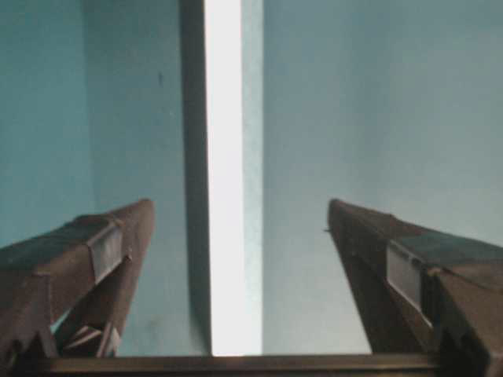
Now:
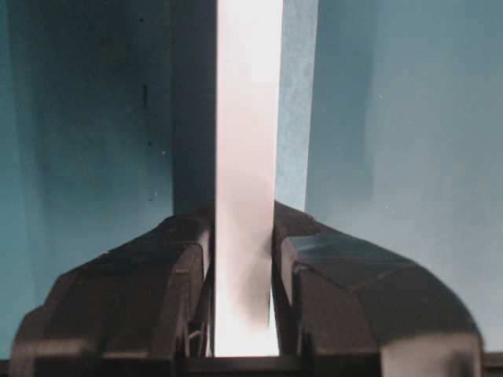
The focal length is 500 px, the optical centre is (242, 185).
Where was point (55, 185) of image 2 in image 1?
[104, 136]
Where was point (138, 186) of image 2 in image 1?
[156, 135]
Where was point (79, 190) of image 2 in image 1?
[119, 139]
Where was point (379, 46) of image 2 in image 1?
[299, 43]
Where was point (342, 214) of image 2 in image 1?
[284, 149]
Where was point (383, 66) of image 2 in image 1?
[303, 55]
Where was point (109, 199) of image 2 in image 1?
[138, 144]
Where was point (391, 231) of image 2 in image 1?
[316, 159]
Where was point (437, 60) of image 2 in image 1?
[336, 50]
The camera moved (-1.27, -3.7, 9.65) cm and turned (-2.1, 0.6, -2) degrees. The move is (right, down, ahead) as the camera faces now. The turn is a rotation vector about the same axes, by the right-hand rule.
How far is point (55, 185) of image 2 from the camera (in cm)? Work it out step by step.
In image 1: (104, 136)
Lens distortion: small
Corrected for the turn = (104, 136) rotated by (2.1, -0.6, 2) degrees = (100, 112)
Disparity in y = 112 − 185 = -73 px
Pixels from centre = 112 − 185 = -73 px
Depth = (focal length × move down − pixels from centre × move ahead) ÷ disparity = (500 × (-3.7) − (-73) × 9.65) ÷ (-73) = (-1850 − (-704.45)) ÷ (-73) = -1145.55 ÷ (-73) = 15.7 cm
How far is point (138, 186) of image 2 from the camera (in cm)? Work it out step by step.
In image 1: (156, 135)
Lens distortion: small
Corrected for the turn = (156, 135) rotated by (2.1, -0.6, 2) degrees = (152, 113)
Disparity in y = 113 − 186 = -73 px
Pixels from centre = 113 − 185 = -72 px
Depth = (focal length × move down − pixels from centre × move ahead) ÷ disparity = (500 × (-3.7) − (-72) × 9.65) ÷ (-73) = (-1850 − (-694.8)) ÷ (-73) = -1155.2 ÷ (-73) = 15.8 cm
